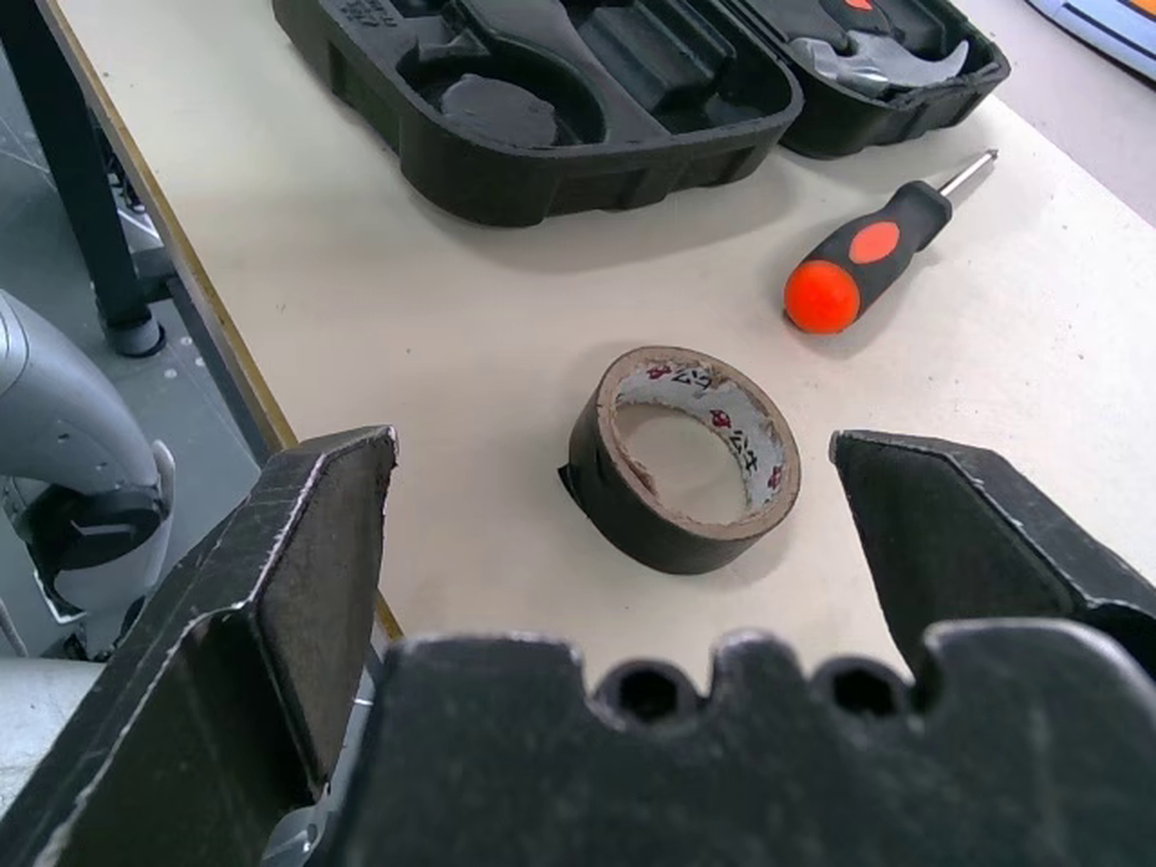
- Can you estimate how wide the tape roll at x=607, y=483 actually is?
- 48mm.
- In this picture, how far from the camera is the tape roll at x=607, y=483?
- 150mm.
